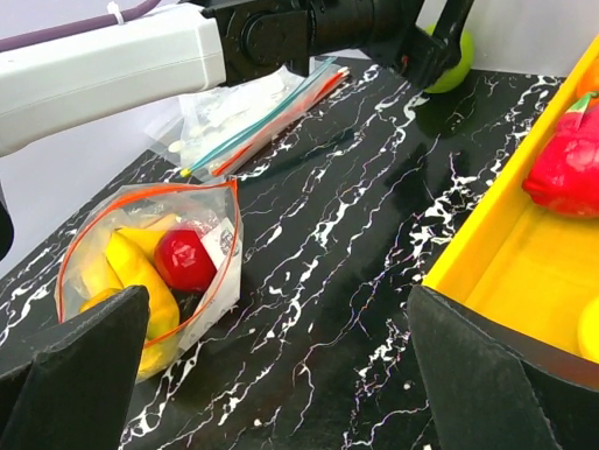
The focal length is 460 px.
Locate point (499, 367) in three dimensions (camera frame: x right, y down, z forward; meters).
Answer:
(0.038, 0.027, 0.088)

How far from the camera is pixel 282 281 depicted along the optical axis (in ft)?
1.534

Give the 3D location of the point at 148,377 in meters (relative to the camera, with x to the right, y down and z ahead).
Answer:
(-0.139, 0.140, 0.410)

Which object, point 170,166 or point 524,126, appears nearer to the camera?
point 524,126

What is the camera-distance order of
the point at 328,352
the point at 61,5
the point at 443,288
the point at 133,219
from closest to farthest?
the point at 443,288
the point at 328,352
the point at 133,219
the point at 61,5

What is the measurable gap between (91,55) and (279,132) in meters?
0.378

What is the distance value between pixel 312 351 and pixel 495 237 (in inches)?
7.27

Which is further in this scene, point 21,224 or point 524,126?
point 21,224

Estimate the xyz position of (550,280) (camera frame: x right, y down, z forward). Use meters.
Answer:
(0.204, 0.045, 0.376)

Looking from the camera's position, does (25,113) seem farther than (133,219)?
No

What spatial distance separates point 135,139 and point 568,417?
798mm

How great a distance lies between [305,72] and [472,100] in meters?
0.270

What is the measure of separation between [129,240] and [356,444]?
0.307m

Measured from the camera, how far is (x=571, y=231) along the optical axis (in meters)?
0.399

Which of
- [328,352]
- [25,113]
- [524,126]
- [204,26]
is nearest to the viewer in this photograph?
[25,113]

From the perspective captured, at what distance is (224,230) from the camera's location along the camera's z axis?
416 millimetres

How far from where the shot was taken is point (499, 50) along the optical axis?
0.572m

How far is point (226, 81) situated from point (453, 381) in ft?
0.967

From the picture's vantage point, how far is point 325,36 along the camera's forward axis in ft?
1.269

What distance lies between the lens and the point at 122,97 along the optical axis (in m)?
0.310

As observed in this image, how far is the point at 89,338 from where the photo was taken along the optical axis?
0.331 feet

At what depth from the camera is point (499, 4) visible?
0.532m

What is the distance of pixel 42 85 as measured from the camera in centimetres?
27.7
